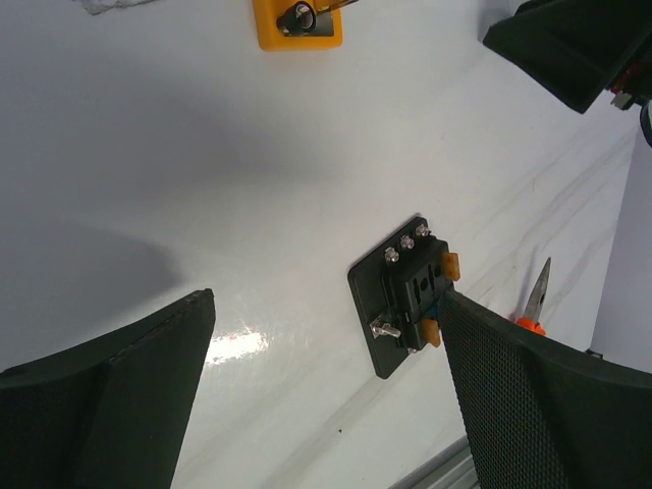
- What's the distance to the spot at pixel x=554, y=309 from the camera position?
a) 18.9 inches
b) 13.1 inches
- a) 18.9 inches
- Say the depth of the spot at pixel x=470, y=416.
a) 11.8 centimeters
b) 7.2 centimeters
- a) 11.8 centimeters
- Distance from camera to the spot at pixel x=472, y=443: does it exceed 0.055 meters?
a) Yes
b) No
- a) Yes
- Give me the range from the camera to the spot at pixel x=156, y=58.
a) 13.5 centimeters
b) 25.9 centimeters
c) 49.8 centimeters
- a) 13.5 centimeters
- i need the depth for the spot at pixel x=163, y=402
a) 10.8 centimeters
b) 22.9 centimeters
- a) 10.8 centimeters
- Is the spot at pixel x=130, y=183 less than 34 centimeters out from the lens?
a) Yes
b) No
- a) Yes
